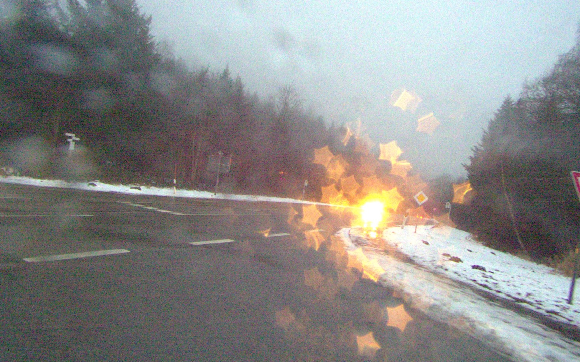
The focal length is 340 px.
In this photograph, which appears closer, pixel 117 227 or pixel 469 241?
pixel 117 227

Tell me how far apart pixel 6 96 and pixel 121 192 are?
17805mm

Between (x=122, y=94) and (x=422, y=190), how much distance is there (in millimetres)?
29514

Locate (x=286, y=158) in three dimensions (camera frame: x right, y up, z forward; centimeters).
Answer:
(-54, 362, 5655)

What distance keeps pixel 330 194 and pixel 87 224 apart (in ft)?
216

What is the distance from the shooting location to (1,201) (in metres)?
9.74

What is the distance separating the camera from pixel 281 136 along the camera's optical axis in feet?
187

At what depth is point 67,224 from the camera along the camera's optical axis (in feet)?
25.5

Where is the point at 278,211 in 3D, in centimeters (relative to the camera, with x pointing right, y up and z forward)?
(-68, -181, 2049)

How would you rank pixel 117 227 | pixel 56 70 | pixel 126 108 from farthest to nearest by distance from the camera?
pixel 126 108 > pixel 56 70 > pixel 117 227

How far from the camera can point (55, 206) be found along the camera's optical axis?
405 inches

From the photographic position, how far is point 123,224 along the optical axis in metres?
8.71

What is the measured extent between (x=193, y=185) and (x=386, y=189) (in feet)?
63.2

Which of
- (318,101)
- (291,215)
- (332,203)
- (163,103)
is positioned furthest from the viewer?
(332,203)

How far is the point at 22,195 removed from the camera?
11769mm

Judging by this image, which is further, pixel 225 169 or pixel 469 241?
pixel 225 169

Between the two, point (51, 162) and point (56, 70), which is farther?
point (56, 70)

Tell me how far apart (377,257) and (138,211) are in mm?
8090

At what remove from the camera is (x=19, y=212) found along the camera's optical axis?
8.61 m

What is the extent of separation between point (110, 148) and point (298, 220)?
24.3 meters

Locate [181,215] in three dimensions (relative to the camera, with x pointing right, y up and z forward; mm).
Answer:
(-3813, -1192, 11961)

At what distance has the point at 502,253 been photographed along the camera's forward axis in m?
18.0

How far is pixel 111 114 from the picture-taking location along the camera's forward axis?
1210 inches
